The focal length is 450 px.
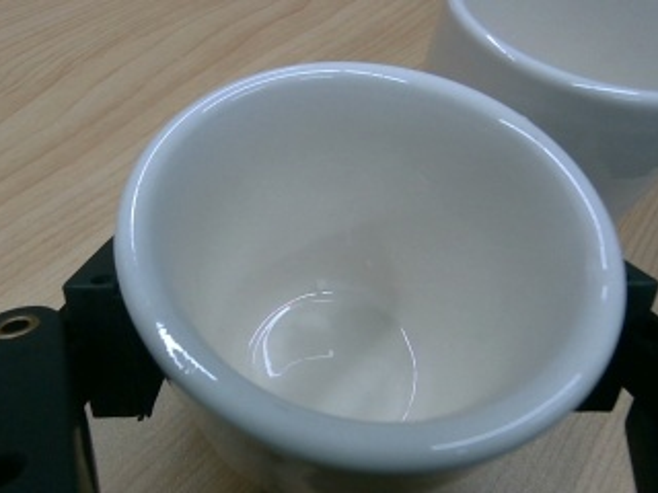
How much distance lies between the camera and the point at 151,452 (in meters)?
0.101

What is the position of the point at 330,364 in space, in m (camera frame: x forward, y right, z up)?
(0.104, 0.000, -0.027)

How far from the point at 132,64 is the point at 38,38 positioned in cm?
4.9

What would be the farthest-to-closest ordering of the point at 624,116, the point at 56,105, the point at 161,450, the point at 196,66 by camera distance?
the point at 196,66, the point at 56,105, the point at 161,450, the point at 624,116

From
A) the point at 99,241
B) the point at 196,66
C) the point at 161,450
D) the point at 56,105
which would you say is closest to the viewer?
the point at 161,450

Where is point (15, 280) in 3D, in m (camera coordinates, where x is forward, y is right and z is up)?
(0.123, -0.090, -0.010)

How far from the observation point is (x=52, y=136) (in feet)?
0.519

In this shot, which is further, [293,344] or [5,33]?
[5,33]

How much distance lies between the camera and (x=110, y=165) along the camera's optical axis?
0.499ft

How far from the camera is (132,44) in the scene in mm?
196

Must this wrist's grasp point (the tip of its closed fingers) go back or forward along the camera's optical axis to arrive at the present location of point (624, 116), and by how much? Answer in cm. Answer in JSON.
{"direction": "back", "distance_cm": 2.8}

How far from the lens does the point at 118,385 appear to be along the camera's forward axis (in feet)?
0.253

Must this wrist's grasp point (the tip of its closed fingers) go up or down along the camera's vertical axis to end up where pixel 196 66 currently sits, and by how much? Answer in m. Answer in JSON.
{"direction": "up", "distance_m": 0.073}

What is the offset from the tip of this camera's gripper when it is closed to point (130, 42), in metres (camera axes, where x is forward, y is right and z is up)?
(0.088, -0.090, 0.087)

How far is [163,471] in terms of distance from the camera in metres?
0.099

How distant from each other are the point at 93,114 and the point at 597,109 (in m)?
0.165

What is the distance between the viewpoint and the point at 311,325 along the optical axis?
0.358 ft

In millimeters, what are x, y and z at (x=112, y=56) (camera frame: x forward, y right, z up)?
(189, -94, 83)

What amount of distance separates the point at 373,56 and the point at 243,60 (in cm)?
5.9

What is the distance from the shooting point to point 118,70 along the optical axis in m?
0.184

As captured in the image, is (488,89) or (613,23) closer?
(488,89)

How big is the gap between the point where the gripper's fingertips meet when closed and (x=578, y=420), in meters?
0.080

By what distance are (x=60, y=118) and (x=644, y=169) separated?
18.3cm

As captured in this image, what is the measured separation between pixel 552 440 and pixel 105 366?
10.4 cm

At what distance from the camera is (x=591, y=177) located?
0.302 feet

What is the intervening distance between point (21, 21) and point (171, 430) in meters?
0.205
